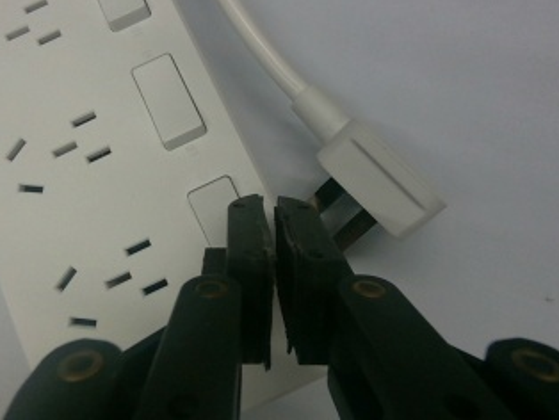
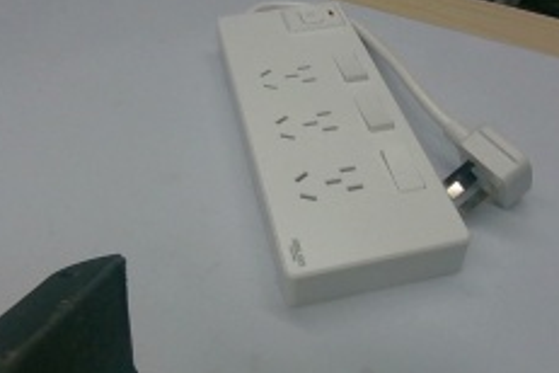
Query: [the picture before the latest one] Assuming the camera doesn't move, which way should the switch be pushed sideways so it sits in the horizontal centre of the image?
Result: Right
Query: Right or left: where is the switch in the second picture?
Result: Right
